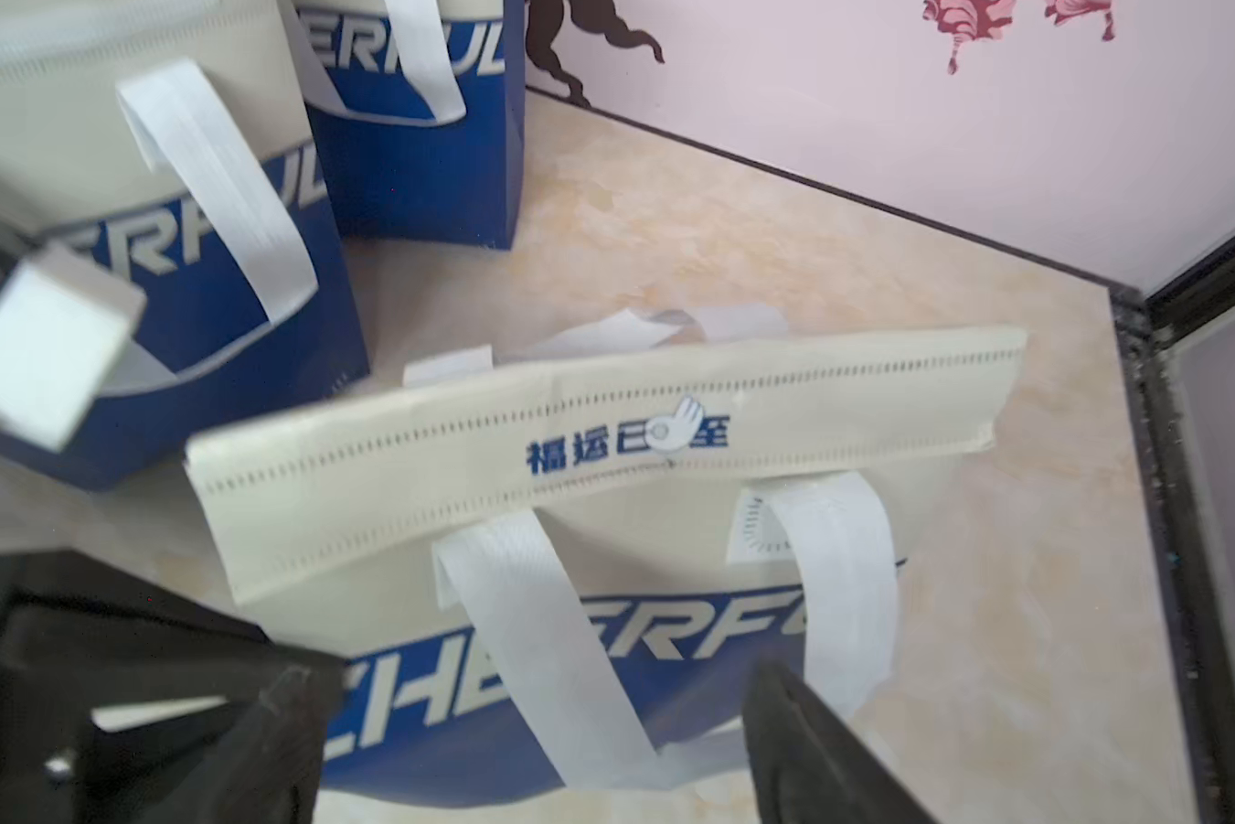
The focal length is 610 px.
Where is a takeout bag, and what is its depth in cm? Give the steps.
Location: (557, 538)
Endpoints: (278, 640), (950, 475)
Apparent span = √((950 − 278)² + (640 − 475)²) = 692 px
Real span ≈ 18.3 cm
Depth = focal length × real span / apparent span = 610 × 18.3 / 692 = 16.1 cm
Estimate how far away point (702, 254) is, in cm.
51.4
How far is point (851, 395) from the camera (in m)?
0.149
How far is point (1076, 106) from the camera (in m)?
0.481
